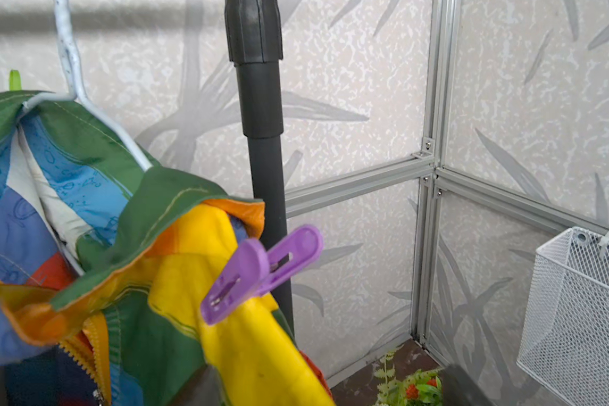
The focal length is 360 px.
In the robot's wrist image, does the tool tip move up or down to aim at the glossy purple clothespin?
Answer:
Up.
Is the glossy purple clothespin left or right of the gripper, and by how much?
Answer:
0.4 in to the left.
Could you estimate how far the glossy purple clothespin is from the camera?
Answer:
4.3 in.
